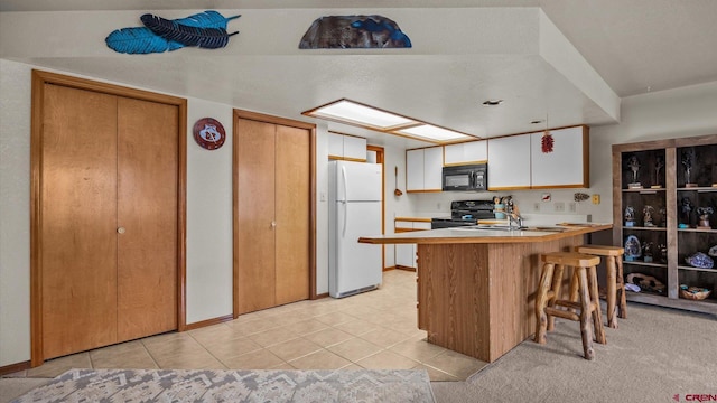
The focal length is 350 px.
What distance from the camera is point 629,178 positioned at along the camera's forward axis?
13.3 ft

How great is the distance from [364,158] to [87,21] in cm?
333

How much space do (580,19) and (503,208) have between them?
9.80 feet

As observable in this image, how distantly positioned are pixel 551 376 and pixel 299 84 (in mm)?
2736

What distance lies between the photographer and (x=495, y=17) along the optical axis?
2.21 meters

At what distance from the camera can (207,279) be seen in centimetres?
334

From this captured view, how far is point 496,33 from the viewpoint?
87.1 inches

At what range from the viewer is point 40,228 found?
253 cm

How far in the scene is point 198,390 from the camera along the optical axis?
2.20 m

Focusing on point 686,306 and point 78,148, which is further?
point 686,306

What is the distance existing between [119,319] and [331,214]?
2352 mm

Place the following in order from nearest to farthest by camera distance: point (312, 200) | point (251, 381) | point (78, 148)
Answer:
point (251, 381), point (78, 148), point (312, 200)

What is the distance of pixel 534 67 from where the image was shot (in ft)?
7.91

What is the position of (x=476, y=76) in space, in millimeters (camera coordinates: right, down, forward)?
(868, -917, 2594)

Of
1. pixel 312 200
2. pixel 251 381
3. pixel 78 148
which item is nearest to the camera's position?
pixel 251 381

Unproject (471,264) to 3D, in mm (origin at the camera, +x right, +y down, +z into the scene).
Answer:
(842, 473, 2643)

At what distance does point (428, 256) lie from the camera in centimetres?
290

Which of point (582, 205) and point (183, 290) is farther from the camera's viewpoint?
point (582, 205)

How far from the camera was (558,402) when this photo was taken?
2010mm

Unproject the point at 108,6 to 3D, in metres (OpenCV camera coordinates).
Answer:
(-1.58, -1.23, 2.23)

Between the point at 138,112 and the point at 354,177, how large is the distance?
2331 mm

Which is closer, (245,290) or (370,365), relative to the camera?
(370,365)

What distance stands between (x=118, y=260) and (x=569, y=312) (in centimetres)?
361
